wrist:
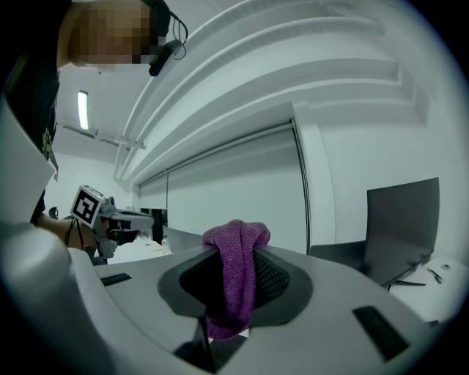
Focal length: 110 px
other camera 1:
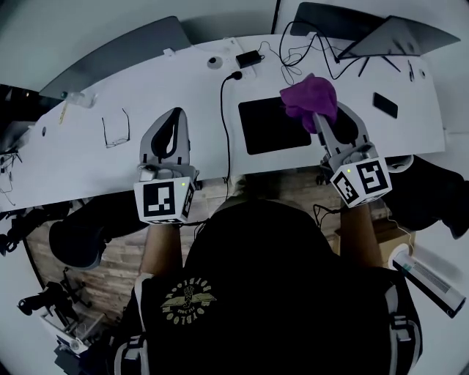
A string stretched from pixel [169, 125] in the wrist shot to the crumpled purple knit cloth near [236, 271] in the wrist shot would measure 149 centimeters.
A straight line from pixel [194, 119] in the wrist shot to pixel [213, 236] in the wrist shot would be 111 centimeters long.
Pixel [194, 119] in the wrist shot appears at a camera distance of 89 centimeters.
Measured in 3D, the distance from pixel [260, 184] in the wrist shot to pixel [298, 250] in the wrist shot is 54 centimeters.
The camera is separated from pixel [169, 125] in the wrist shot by 107 centimeters.
